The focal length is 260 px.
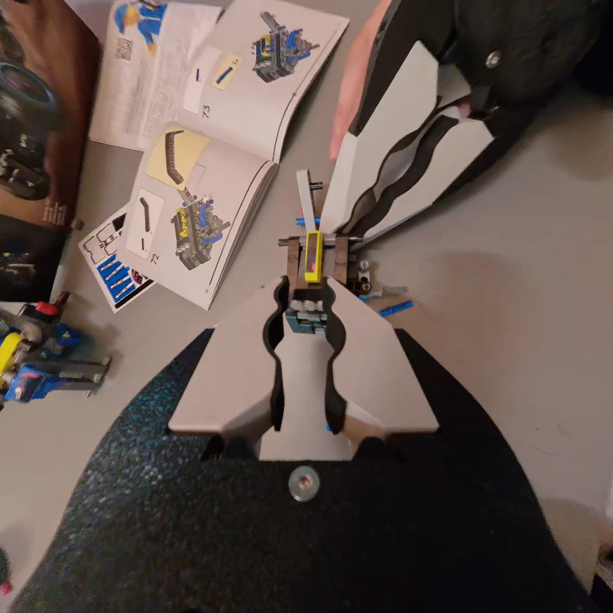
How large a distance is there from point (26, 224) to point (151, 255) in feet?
0.323

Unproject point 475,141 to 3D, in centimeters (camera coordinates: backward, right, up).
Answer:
(-13.7, 9.0, 8.7)

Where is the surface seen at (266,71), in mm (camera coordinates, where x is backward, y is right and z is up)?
(-204, -32, 186)

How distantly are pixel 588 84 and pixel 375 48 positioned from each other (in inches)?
7.02

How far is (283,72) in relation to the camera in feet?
0.666

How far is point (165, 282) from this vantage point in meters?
0.225

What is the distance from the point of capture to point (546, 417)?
0.566 ft

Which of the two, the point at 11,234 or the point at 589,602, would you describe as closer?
the point at 589,602

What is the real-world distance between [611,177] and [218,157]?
280 mm

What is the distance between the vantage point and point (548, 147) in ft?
0.591

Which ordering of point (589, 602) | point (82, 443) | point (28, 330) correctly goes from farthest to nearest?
point (82, 443)
point (28, 330)
point (589, 602)

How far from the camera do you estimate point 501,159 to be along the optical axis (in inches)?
7.28

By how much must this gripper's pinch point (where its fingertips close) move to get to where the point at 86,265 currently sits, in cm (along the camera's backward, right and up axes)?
(-8.8, -20.6, 2.4)

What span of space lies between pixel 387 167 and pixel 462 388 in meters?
0.181

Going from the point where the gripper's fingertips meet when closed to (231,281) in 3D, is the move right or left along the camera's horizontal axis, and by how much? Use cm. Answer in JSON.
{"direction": "left", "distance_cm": 6.3}

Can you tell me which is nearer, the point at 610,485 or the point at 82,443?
the point at 610,485

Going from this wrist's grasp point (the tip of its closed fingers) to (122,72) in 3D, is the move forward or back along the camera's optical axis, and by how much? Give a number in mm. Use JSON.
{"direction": "forward", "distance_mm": 84}

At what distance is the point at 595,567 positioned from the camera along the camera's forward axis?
170 mm

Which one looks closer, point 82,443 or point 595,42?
point 595,42

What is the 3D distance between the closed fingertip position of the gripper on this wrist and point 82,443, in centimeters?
25.8

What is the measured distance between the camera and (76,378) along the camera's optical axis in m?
0.218

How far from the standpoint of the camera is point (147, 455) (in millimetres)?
58

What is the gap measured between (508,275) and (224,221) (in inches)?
8.41

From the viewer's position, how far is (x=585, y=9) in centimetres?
10.5

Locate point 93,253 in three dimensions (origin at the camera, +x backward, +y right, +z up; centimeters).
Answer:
(-24.0, -19.9, 5.0)

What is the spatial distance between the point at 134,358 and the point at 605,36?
15.79 inches

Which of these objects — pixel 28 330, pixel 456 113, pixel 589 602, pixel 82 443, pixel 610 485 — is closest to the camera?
pixel 589 602
